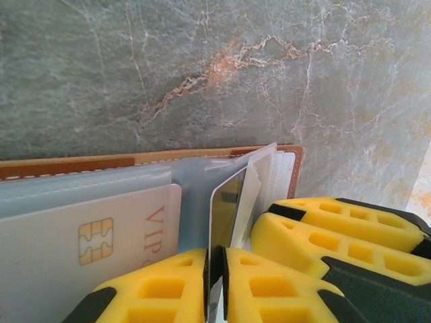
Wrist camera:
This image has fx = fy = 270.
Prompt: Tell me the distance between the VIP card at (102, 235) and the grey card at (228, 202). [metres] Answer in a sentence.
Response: The straight-line distance between the VIP card at (102, 235) and the grey card at (228, 202) is 0.044 m.

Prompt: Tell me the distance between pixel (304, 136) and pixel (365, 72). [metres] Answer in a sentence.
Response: The straight-line distance between pixel (304, 136) and pixel (365, 72) is 0.082 m.

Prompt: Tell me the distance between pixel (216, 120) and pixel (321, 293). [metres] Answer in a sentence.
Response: The straight-line distance between pixel (216, 120) and pixel (321, 293) is 0.065 m.

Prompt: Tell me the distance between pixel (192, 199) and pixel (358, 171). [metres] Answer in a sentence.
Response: The straight-line distance between pixel (192, 199) and pixel (358, 171) is 0.204 m.

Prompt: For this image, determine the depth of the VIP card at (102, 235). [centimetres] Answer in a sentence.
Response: Measured from the camera, the VIP card at (102, 235) is 6.9 cm away.

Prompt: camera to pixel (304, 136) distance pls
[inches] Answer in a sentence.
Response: Pixel (304, 136) appears at a camera distance of 5.9 in.

